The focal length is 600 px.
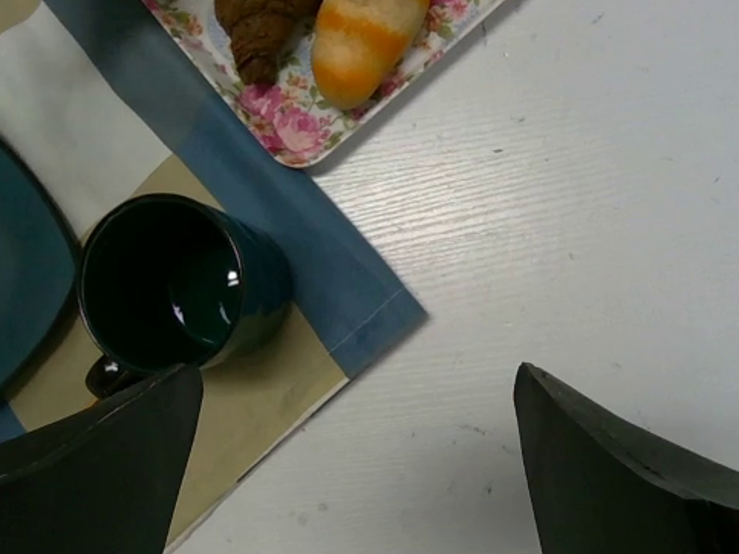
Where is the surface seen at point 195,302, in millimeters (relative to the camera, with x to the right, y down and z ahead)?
(-107, 16, 368)

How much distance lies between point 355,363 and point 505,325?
90 mm

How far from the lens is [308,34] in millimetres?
371

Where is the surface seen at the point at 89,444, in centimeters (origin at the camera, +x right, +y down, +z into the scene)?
(-4.4, 2.6, 9.2)

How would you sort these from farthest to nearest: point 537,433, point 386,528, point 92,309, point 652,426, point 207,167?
point 207,167, point 386,528, point 652,426, point 92,309, point 537,433

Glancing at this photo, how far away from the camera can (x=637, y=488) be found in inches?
3.15

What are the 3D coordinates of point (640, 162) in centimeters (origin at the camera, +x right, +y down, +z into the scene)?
(15.2, -6.4, 33.6)

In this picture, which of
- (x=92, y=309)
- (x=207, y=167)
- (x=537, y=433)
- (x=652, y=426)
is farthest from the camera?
(x=207, y=167)

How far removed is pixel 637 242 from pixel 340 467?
21.6cm

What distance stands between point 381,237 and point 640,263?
5.82 inches

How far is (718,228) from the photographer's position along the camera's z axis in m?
0.327

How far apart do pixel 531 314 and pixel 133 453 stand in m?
0.270

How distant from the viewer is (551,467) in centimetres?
11.8

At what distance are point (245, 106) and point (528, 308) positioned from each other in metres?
0.208

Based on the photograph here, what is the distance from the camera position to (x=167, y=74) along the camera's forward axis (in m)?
0.377

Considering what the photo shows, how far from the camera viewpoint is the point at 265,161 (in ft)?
1.182

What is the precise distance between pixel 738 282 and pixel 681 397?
0.070m

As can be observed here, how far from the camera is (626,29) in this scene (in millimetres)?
342

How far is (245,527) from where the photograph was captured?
1.198 ft

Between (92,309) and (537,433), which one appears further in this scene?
(92,309)

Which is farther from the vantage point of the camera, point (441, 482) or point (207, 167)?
point (207, 167)

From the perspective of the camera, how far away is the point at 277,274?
1.098 ft

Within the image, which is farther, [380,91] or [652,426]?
[380,91]
